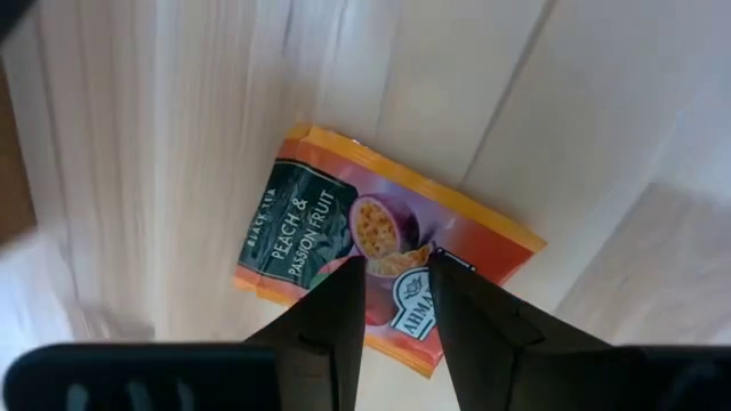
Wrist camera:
Operator: what move, relative to the hand itself, reaches the red-orange tea sachet at column 377, row 257
Measure in centimetres.
Robot: Seen from the gripper's frame, the fingertips reach the red-orange tea sachet at column 377, row 257 by moving 0.7 cm to the left, 0.9 cm up and 0.6 cm back.
